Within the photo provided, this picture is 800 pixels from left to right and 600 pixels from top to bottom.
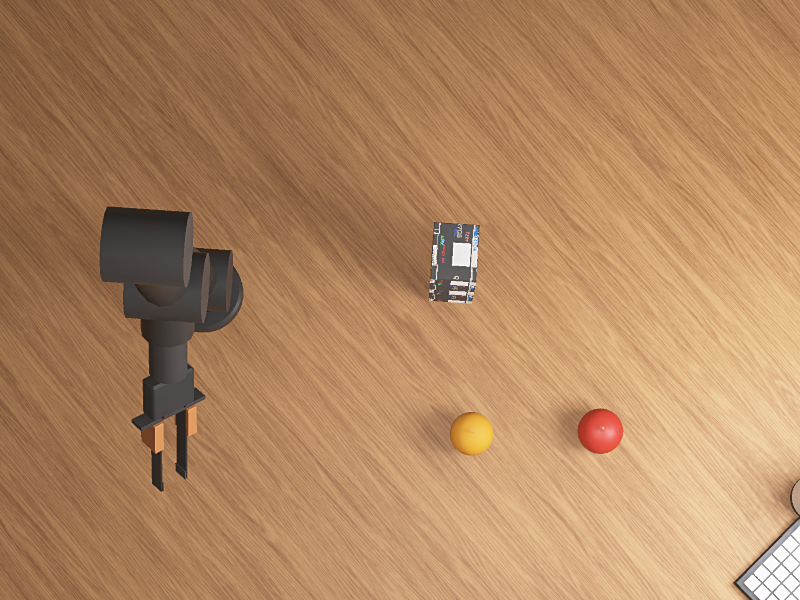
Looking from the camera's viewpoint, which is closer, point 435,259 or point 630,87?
point 435,259

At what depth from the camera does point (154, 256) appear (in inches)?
91.08

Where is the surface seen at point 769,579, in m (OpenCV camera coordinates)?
(0.512, 0.387, 2.921)

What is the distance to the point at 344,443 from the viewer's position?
2968 millimetres

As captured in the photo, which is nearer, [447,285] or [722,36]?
[447,285]

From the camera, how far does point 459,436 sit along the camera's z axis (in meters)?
2.92

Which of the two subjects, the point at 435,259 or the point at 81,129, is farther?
the point at 81,129

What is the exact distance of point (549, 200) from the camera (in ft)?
9.92

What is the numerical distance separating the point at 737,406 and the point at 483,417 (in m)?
0.36

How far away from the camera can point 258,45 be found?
306.1cm

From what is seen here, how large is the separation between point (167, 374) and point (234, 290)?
39.8 centimetres

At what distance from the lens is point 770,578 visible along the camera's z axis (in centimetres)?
292.1

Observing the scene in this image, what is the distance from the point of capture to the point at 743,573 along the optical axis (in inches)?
115.22

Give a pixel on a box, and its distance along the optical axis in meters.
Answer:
(454,262), 2.818 meters

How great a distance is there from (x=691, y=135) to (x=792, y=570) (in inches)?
25.01

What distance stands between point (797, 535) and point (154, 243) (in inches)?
43.28

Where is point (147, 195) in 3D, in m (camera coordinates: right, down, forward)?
(-0.362, -0.150, 3.025)

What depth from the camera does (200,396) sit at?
2673mm
